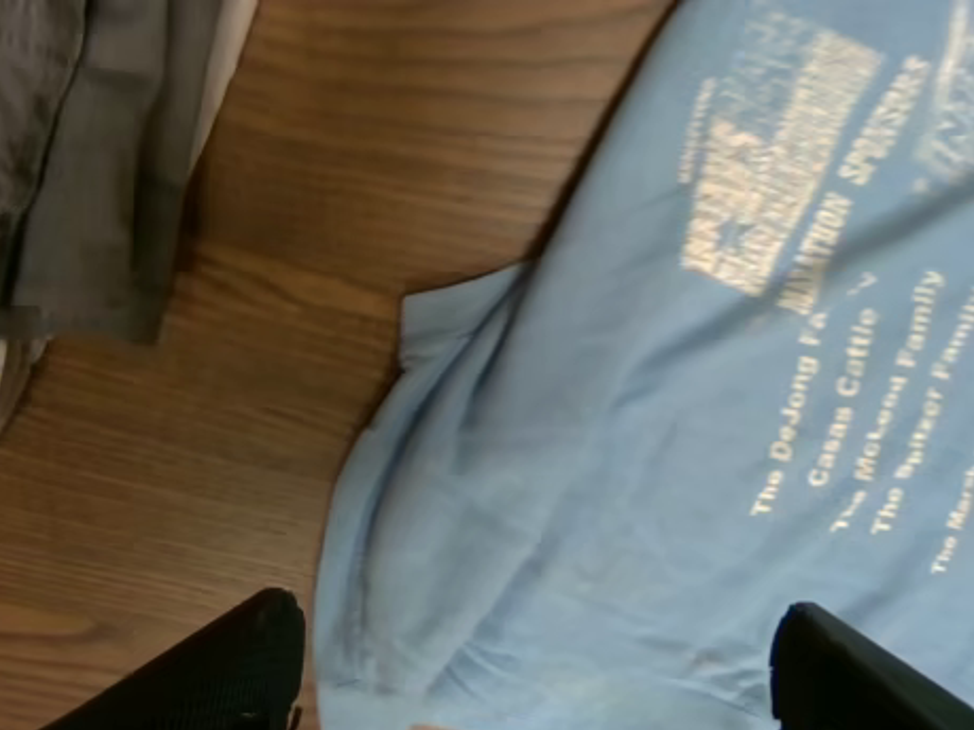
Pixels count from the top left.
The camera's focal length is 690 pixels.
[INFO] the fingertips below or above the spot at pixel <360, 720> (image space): above
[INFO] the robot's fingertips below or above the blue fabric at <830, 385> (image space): below
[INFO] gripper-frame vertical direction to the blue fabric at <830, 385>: down
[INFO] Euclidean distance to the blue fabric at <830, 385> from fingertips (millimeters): 220
